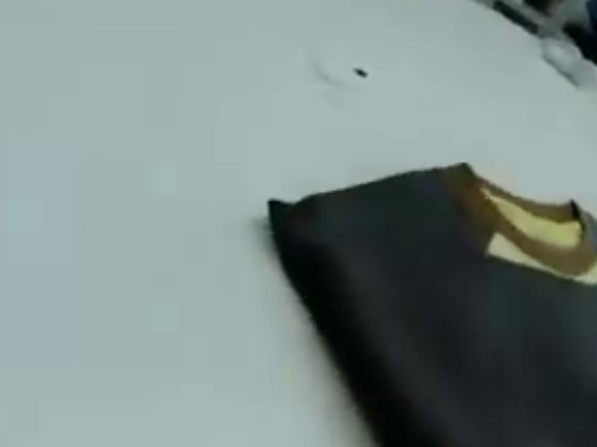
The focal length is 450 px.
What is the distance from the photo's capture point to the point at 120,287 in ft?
0.446

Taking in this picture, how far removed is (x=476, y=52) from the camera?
1.653 feet

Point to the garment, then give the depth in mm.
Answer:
(484, 356), 159 mm

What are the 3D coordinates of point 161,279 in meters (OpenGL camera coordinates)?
(-0.045, -0.016, -0.144)

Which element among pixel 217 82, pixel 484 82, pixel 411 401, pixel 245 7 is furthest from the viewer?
pixel 484 82

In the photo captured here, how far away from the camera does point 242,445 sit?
4.52 inches

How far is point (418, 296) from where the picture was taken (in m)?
0.168

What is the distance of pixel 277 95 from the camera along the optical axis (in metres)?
0.244

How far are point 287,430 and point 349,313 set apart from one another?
0.156 feet

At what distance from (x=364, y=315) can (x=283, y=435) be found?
2.05 inches

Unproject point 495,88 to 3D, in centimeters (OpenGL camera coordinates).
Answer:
(19.2, 14.9, -42.9)

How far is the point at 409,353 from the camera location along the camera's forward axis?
0.148m

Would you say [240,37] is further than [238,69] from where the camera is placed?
Yes

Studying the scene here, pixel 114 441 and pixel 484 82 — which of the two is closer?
pixel 114 441

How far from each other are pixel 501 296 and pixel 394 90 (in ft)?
0.575

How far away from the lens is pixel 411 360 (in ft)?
0.479

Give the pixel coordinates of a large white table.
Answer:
[13,291]

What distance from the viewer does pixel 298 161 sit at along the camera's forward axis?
210 millimetres

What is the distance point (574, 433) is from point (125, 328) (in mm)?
177
